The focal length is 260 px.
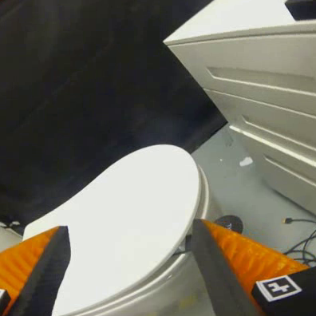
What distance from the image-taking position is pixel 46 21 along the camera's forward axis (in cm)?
80.8

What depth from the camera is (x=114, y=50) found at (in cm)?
96.1

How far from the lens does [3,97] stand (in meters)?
0.930

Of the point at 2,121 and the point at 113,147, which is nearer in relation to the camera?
the point at 2,121

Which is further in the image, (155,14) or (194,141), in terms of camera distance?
(194,141)

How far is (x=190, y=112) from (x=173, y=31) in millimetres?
449

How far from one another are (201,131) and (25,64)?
90.8 cm

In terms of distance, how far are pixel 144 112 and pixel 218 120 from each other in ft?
1.314

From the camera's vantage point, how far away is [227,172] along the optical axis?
1.036 metres

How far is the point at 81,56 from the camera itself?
3.066 ft

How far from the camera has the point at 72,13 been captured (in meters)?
0.823

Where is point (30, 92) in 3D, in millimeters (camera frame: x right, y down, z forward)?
(-524, -299, 957)

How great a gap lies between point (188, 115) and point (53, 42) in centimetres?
72.7

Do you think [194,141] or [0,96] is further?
[194,141]

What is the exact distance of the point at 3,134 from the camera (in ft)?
3.367

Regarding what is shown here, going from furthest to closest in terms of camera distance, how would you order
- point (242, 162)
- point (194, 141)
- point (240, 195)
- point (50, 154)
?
point (194, 141)
point (50, 154)
point (242, 162)
point (240, 195)

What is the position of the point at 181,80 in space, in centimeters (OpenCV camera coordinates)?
(11.2, -39.3, 112.7)

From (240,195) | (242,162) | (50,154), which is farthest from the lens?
(50,154)

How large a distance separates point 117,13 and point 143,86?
1.233 feet

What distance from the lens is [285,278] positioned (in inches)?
3.16

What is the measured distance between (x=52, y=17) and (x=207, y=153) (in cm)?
95.7

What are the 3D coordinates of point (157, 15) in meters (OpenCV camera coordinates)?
(0.013, -0.663, 0.922)

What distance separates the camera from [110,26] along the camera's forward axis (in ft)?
2.945
